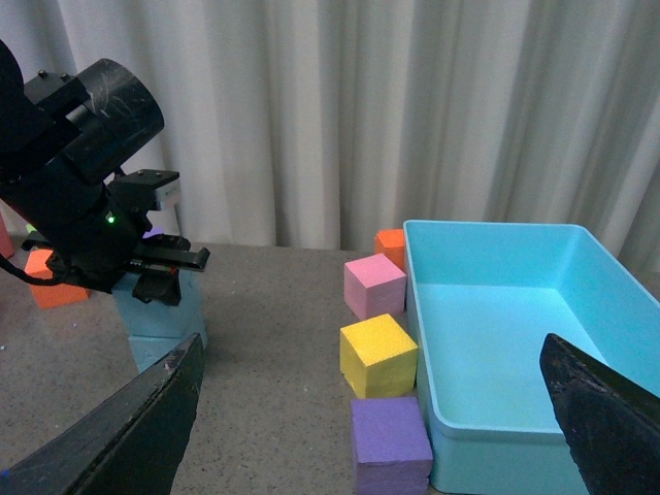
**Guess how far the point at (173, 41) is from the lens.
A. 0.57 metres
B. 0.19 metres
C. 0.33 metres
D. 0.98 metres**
A. 0.57 metres

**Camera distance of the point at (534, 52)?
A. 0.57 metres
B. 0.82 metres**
A. 0.57 metres

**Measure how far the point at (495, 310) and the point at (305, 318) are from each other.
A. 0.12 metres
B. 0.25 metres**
B. 0.25 metres

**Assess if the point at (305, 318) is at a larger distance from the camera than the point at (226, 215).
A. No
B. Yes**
A. No

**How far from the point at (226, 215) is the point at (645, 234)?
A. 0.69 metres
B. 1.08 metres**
A. 0.69 metres

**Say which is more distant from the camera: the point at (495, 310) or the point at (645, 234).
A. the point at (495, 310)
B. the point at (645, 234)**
B. the point at (645, 234)

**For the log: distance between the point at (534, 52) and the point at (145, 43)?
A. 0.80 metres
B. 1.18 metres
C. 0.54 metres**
C. 0.54 metres

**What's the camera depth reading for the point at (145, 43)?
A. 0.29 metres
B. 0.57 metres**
B. 0.57 metres

